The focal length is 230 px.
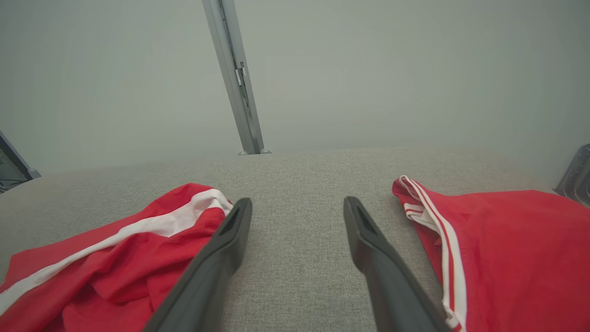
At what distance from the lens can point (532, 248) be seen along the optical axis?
0.586ft

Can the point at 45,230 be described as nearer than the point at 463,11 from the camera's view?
Yes

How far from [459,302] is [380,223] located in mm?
109

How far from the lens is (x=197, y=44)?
0.603 meters

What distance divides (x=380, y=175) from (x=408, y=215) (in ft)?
0.370

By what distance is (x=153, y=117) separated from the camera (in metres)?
0.736

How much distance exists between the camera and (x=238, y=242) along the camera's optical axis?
0.082m

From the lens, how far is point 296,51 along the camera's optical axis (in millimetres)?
594

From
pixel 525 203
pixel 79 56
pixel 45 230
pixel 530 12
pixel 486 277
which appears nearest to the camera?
pixel 486 277

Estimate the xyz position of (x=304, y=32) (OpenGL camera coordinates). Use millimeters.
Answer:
(24, 382, -566)

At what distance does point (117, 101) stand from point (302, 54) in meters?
0.606

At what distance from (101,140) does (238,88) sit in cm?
57.0

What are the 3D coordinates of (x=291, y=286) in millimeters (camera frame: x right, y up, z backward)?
(-3, -91, -202)

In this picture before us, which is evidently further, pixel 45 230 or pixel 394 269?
pixel 45 230

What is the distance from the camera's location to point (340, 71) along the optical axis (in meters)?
0.606

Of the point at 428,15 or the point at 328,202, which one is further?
the point at 428,15

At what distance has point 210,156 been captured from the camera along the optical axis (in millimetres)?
797

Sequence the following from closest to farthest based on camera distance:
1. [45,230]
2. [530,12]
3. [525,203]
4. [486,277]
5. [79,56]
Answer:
[486,277], [525,203], [45,230], [530,12], [79,56]

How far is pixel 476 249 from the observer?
7.16 inches

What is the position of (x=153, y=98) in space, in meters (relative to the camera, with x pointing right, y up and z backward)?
(-0.438, 0.265, -0.699)

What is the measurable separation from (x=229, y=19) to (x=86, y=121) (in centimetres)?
62.9

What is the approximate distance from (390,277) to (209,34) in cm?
71.4

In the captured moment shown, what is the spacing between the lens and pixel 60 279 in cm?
18.3
